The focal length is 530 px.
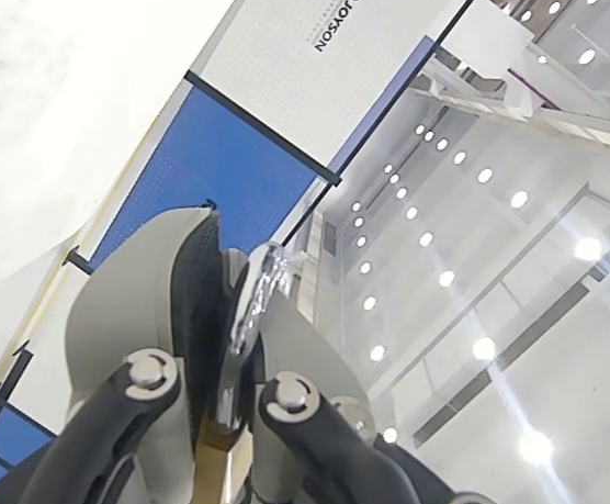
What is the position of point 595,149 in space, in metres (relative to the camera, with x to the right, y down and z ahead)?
(4.987, -1.756, 9.700)

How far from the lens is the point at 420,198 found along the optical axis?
1136.5 cm

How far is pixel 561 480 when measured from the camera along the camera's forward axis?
7840 mm

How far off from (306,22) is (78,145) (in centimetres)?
289.1

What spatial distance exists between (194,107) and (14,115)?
3.221 m

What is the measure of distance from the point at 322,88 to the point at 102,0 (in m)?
3.003

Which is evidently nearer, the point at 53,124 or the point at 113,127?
the point at 53,124

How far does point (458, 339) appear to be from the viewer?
952.1 centimetres

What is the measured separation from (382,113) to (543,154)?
804.9 cm

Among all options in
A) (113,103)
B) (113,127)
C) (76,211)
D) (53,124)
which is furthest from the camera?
(76,211)

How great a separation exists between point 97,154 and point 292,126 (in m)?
2.871

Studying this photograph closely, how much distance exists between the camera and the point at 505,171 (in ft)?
34.557

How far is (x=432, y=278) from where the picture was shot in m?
10.378

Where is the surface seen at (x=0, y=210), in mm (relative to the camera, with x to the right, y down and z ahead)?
(-225, -32, 364)

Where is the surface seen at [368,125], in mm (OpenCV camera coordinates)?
(372, -754, 3245)

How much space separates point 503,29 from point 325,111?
25.087 ft

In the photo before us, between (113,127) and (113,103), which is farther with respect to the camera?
(113,127)

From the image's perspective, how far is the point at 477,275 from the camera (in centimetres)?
987.2

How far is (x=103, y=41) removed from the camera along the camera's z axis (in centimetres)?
33.0

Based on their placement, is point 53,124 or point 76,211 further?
point 76,211

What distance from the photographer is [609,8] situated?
10.572 meters

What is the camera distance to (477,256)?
1006.9 centimetres

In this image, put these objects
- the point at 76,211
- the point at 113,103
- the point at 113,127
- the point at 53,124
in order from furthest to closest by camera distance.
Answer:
1. the point at 76,211
2. the point at 113,127
3. the point at 113,103
4. the point at 53,124
